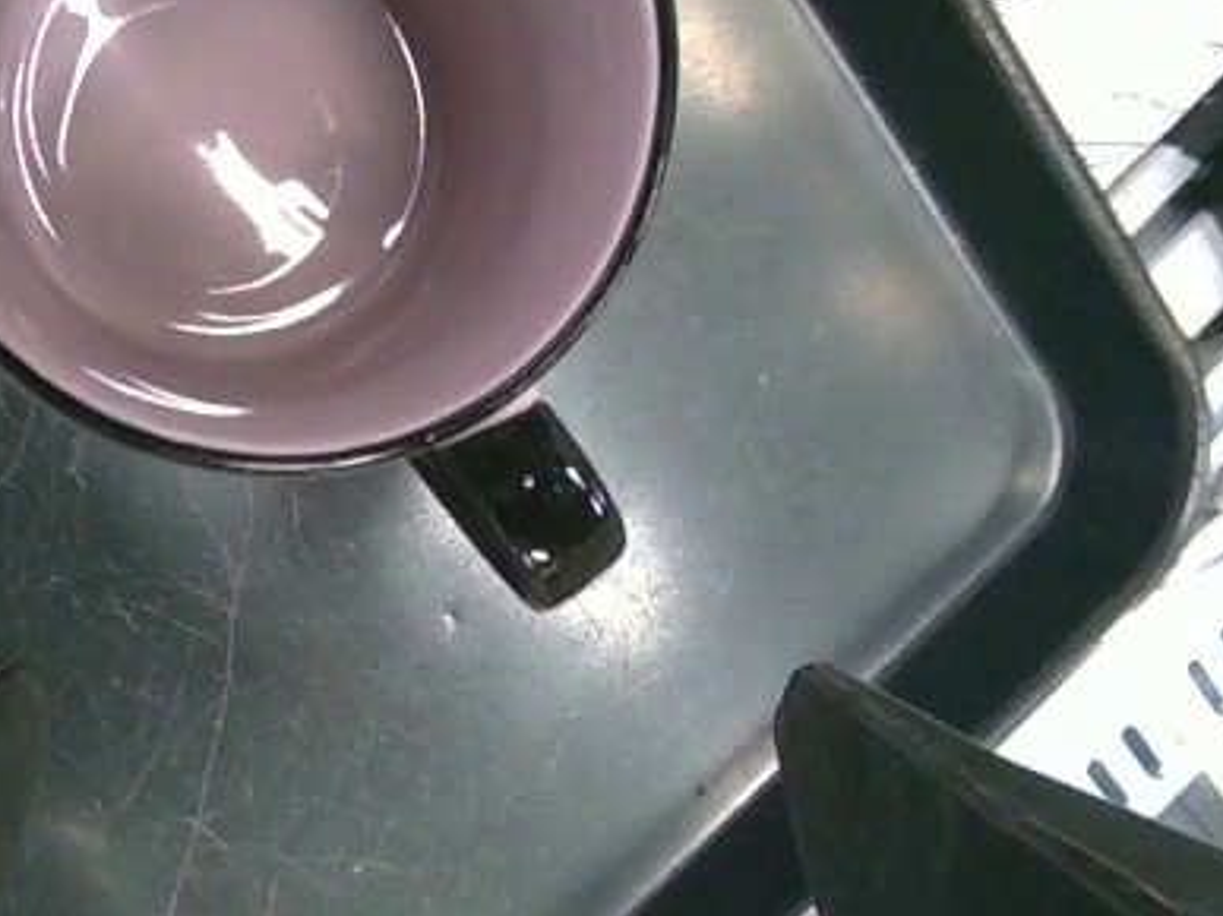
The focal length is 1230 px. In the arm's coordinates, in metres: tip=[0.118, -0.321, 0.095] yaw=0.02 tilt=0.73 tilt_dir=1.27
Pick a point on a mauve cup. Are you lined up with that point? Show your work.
Mauve cup: pixel (336, 83)
Going straight down, the gripper lands at: (292, 554)
Error right in the picture ~ -0.002 m
Error up in the picture ~ 0.074 m
Picture right, in the arm's axes = (cos(yaw), sin(yaw)) = (cos(0.02), sin(0.02)) = (1.000, 0.020)
Picture up, in the arm's axes = (-sin(yaw), cos(yaw)) = (-0.020, 1.000)
Move = error right * picture right + error up * picture up = -0.002 * (1.000, 0.020) + 0.074 * (-0.020, 1.000) = (-0.003, 0.074) m
Goal = tip + move = (0.118, -0.321) + (-0.003, 0.074) = (0.115, -0.247) m
Length of the move = sqrt((-0.003)**2 + 0.074**2) = 0.074 m
Lined up (within 0.02 m)? 0.074 >= 0.02, so no
